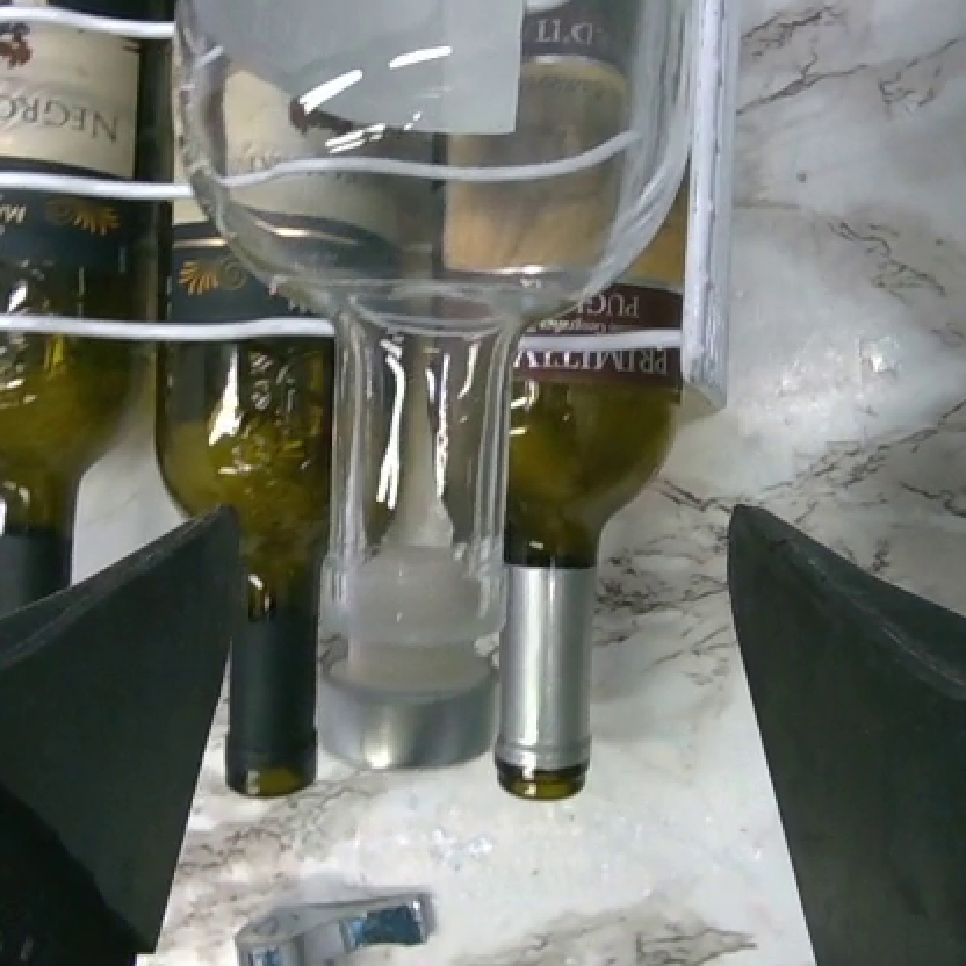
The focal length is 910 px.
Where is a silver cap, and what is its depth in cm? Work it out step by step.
Location: (377, 723)
Edges: (320, 713), (496, 704)
Size in pixels = sqrt((496 - 320)^2 + (713 - 704)^2) = 176 px
Real size: about 3.1 cm
Depth = focal length * real size / size in pixels = 910 * 3.1 / 176 = 16.0 cm
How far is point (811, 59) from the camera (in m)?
0.300
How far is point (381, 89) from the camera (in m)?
0.147
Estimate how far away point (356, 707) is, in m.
0.153
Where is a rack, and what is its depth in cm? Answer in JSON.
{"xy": [711, 175], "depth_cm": 16.4}
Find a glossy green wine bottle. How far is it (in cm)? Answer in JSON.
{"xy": [593, 419], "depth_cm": 24.3}
